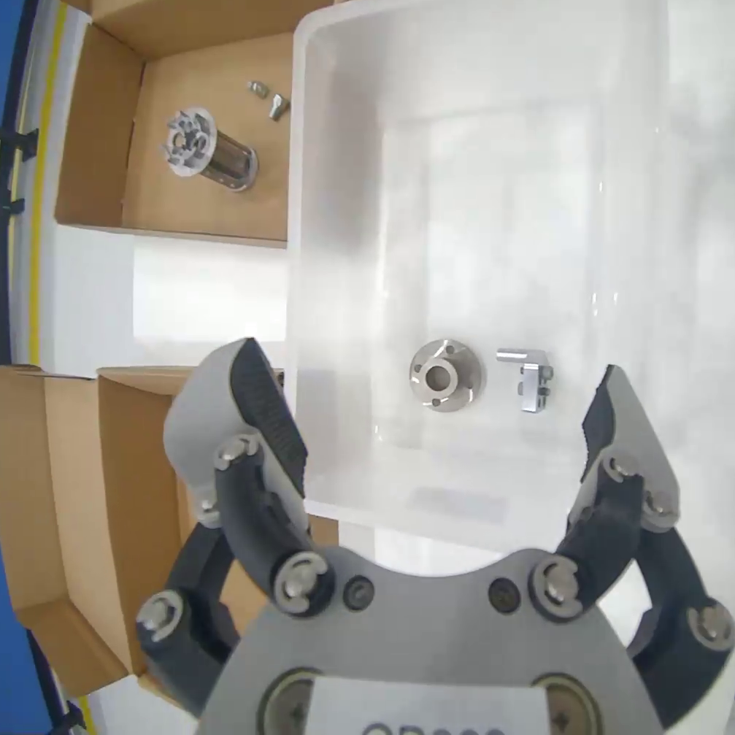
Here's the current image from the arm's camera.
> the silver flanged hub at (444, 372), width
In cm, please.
The breadth of the silver flanged hub at (444, 372) is about 5.3 centimetres.
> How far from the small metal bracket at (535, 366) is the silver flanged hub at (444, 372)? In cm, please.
Taking depth into account, the silver flanged hub at (444, 372) and the small metal bracket at (535, 366) are 6.4 centimetres apart.
